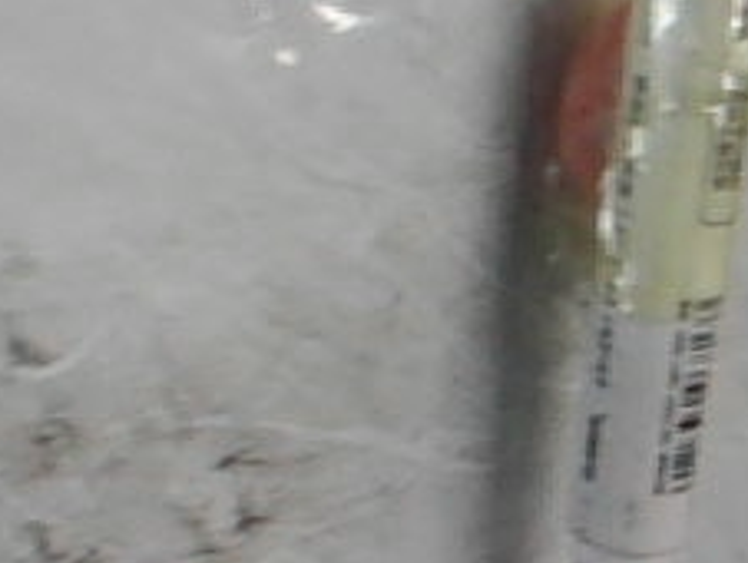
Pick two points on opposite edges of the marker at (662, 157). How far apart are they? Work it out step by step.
True span ~ 1.5 cm
Edges: (612, 149), (743, 170)
Apparent span = sqrt((743 - 612)**2 + (170 - 149)**2) = 133 px
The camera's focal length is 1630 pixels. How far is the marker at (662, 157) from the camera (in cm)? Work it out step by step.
Distance from the camera = focal length * true span / apparent span = 1630 * 1.5 / 133 = 18.4 cm
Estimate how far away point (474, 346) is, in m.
0.207
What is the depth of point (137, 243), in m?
0.174
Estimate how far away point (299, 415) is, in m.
0.192
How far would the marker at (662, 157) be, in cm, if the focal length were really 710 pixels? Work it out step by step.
Distance from the camera = focal length * true span / apparent span = 710 * 1.5 / 133 = 8.0 cm
